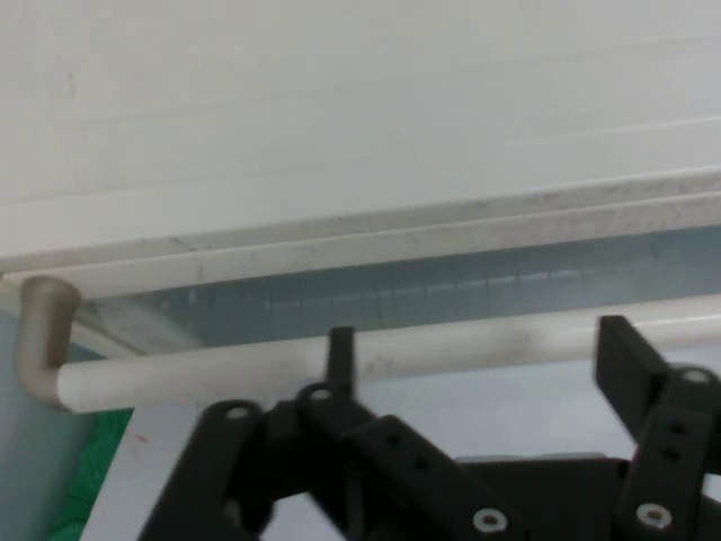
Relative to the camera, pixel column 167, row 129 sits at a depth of 27 centimeters.
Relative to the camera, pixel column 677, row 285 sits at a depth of 52 centimeters.
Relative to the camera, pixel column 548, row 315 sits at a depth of 26 centimeters.
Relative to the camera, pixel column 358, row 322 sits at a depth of 55 centimeters.
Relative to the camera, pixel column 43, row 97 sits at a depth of 28 centimeters.
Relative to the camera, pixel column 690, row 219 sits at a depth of 27 centimeters.
